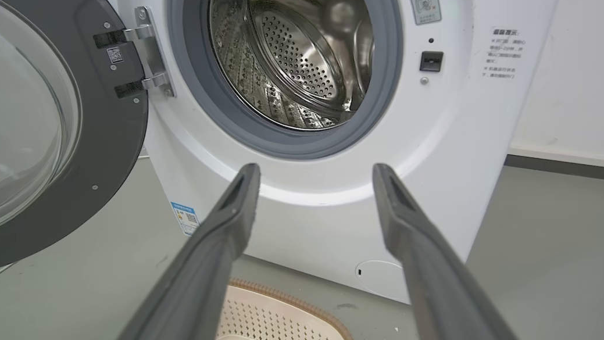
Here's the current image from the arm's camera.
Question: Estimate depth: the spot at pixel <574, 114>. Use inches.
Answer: 29.9 in

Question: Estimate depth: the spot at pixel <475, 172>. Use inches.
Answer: 13.8 in

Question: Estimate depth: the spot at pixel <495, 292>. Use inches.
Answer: 23.4 in

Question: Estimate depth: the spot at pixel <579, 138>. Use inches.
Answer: 30.9 in

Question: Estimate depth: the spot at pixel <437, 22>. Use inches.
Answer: 11.4 in

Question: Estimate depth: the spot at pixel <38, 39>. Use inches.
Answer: 13.4 in

